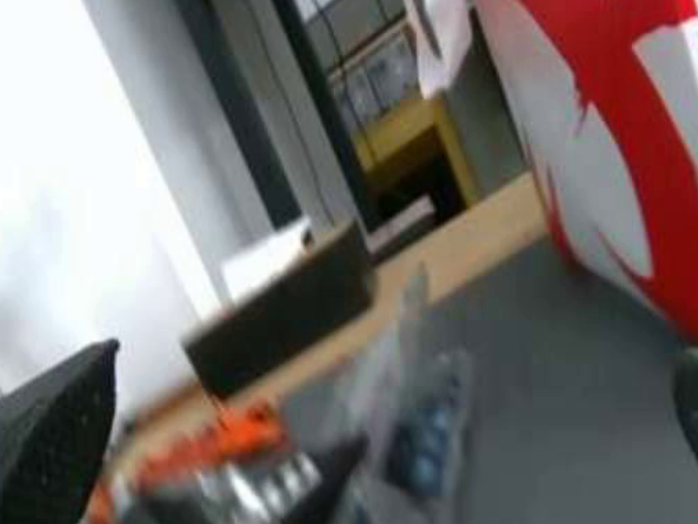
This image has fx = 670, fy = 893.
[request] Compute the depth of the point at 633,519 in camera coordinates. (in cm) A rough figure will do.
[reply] 29 centimeters.
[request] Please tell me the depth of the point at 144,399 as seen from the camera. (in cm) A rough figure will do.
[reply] 100 centimeters.
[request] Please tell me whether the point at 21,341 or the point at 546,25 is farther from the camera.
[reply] The point at 21,341.
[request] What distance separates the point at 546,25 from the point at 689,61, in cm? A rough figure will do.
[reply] 9 centimeters.
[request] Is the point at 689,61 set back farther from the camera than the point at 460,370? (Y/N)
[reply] N.
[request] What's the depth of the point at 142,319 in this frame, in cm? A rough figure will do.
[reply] 97 centimeters.
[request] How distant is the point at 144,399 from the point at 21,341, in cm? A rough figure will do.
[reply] 23 centimeters.
